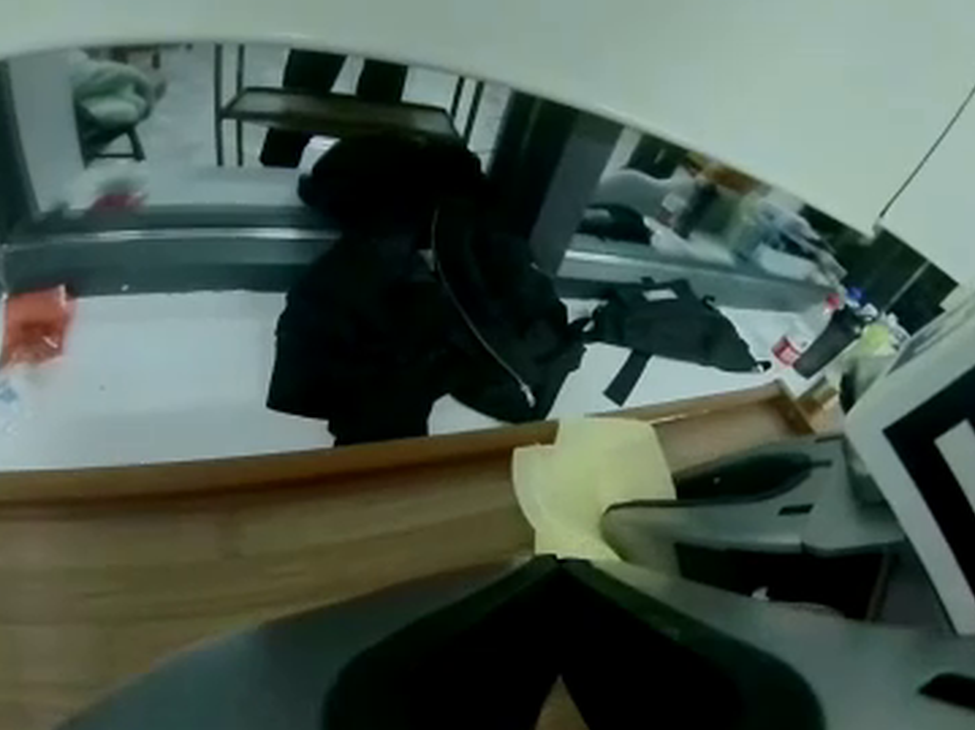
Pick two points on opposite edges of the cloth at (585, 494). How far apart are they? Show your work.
Actual span ≈ 6.8 cm
Edge pixels: (524, 515), (668, 467)
Span in pixels = √((668 - 524)² + (515 - 467)²) = 152 px
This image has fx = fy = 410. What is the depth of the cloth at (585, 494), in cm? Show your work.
Distance from the camera = focal length · actual span / span in pixels = 410 · 6.8 / 152 = 18.3 cm
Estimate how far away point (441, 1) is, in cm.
28.6
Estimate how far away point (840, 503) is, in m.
0.104
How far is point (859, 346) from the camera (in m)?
0.938
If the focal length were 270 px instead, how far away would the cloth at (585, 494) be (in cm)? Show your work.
Distance from the camera = focal length · actual span / span in pixels = 270 · 6.8 / 152 = 12.1 cm
